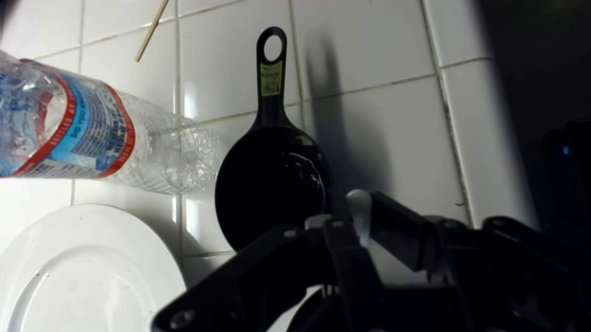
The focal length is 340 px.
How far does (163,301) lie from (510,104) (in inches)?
46.66

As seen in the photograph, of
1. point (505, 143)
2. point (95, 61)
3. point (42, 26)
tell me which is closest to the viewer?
point (505, 143)

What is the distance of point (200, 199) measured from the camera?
10.99 inches

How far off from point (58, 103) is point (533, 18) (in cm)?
141.3

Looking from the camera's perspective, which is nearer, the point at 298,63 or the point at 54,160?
the point at 54,160

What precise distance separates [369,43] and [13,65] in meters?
0.225

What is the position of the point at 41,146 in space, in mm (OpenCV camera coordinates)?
(-111, -9, 147)

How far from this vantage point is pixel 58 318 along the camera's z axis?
27.9 centimetres

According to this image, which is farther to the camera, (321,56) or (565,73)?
(565,73)

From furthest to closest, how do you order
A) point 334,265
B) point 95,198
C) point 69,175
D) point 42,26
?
point 42,26 → point 95,198 → point 69,175 → point 334,265

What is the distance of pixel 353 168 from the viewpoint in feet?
0.825

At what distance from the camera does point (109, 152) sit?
172 millimetres

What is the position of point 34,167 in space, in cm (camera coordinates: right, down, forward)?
(-12.0, 0.0, 15.4)

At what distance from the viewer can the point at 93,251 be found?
0.280 m

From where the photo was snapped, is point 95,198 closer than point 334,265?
No

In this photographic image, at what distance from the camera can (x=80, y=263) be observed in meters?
0.284

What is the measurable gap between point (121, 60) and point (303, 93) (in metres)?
0.193

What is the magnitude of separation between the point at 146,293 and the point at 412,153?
22.7 cm

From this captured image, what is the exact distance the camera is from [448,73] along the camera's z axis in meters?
0.248

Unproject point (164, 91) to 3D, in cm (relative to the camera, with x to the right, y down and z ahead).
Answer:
(-12.3, -7.2, 31.3)

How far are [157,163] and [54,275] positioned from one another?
174 millimetres

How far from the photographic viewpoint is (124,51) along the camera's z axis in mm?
335

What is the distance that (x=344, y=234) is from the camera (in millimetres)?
111
